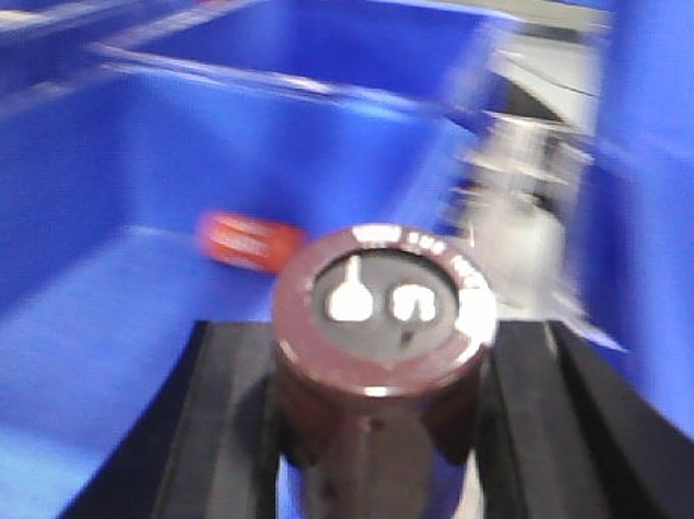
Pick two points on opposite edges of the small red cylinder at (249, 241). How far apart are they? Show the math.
Real span ≈ 4.3 cm
Opposite edges: (244, 268), (254, 218)
Apparent span = √((254 − 244)² + (268 − 218)²) = 51 px
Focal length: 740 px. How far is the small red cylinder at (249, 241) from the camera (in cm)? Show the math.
Depth = focal length × real span ÷ apparent span = 740 × 4.3 ÷ 51 = 62.4 cm
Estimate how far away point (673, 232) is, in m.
0.562
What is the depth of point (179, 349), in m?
0.550
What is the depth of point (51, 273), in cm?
58.3
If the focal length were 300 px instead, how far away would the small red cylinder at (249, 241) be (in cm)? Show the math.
Depth = focal length × real span ÷ apparent span = 300 × 4.3 ÷ 51 = 25.3 cm
